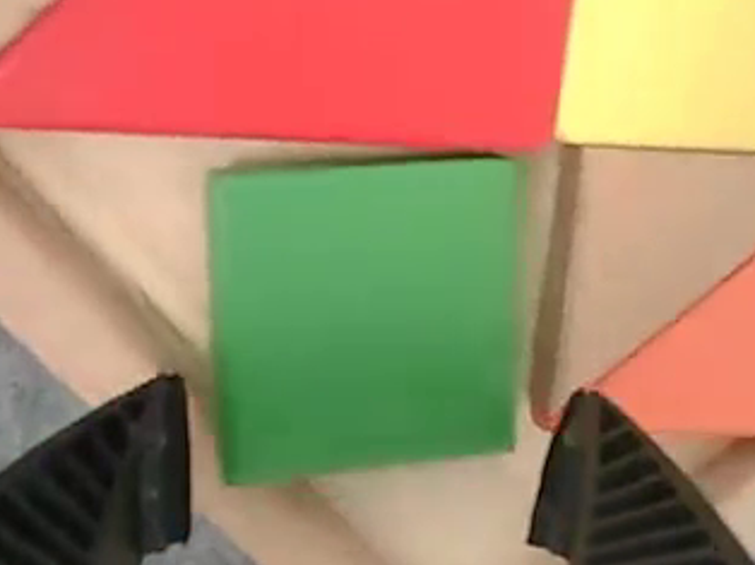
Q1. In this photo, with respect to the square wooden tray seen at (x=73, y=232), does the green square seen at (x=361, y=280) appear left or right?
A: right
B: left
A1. A

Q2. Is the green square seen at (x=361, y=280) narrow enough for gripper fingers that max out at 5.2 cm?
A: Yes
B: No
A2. A

